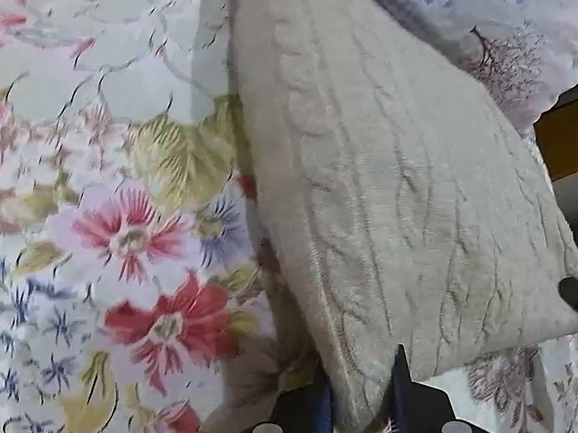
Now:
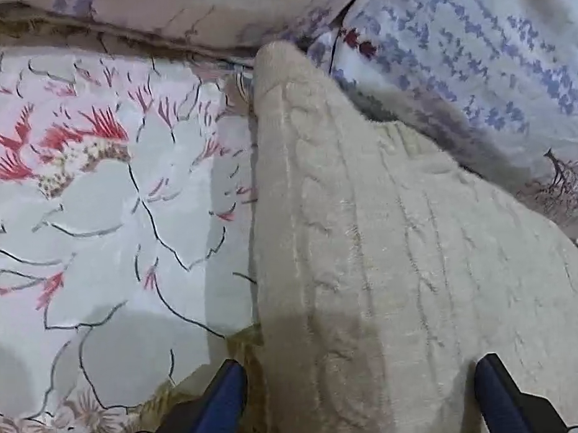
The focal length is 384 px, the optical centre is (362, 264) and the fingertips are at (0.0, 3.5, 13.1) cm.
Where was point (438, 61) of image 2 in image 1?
out of view
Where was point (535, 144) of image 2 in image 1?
[461, 21]
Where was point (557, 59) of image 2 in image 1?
out of view
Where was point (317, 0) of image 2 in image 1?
out of view
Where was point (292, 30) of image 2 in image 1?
out of view
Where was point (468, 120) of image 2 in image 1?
out of view
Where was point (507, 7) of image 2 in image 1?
out of view
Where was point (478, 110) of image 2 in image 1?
out of view
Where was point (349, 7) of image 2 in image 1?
out of view
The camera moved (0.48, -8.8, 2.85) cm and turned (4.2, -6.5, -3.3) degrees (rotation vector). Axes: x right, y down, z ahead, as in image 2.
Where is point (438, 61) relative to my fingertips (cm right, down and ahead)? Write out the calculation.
Same point in image 1: out of view, so can't triangulate
Depth ≈ 16.6 cm
Right of the camera ≈ 3.7 cm
Down from the camera ≈ -9.9 cm
Offset = (right, down, depth) - fingertips = (3.7, -9.9, 16.6) - (0.0, 3.5, 13.1) = (3.7, -13.4, 3.5) cm
Between the fingers? no
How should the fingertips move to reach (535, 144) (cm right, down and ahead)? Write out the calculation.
Same point in image 1: (461, 21)
Lens distortion: too large to triangulate
Depth ≈ 21.8 cm
Right of the camera ≈ 11.0 cm
Down from the camera ≈ -7.6 cm
Offset = (right, down, depth) - fingertips = (11.0, -7.6, 21.8) - (0.0, 3.5, 13.1) = (11.0, -11.1, 8.7) cm
Between the fingers? no
